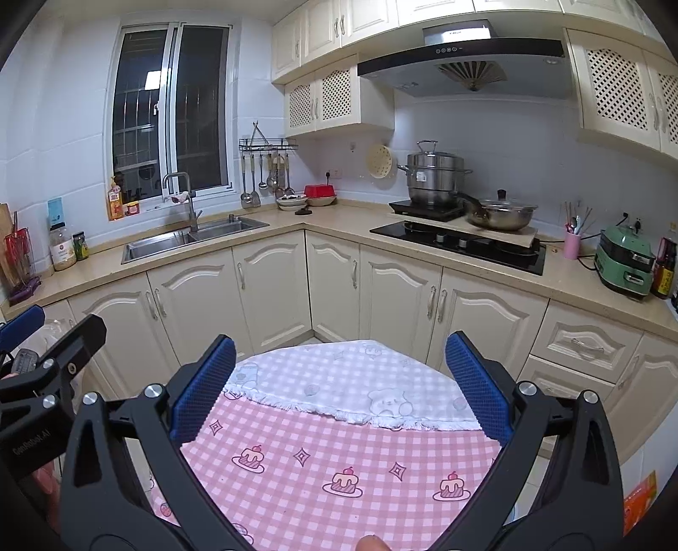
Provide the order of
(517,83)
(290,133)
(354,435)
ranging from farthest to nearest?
(290,133) → (517,83) → (354,435)

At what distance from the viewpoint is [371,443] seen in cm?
33.4

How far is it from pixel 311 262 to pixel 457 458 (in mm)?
1268

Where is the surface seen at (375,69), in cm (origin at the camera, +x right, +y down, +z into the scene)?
(14.8, -83.9, 91.2)

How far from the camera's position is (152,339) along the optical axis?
95.0cm

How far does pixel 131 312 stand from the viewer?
85.7 cm

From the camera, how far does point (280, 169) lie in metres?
1.854

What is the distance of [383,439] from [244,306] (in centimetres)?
110.2

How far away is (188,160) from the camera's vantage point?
1455 millimetres

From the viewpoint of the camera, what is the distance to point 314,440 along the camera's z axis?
1.126 feet

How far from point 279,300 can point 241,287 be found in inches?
10.05

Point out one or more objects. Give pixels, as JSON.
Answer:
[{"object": "orange packet", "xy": [640, 496]}]

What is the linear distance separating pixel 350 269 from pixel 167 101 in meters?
1.607

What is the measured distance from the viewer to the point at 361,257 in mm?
1182

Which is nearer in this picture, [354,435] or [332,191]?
[354,435]

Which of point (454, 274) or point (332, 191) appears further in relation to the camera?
point (332, 191)

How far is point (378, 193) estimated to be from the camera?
5.644 ft

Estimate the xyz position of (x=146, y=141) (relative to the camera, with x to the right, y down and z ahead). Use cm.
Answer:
(-125.5, -77.1, 120.4)
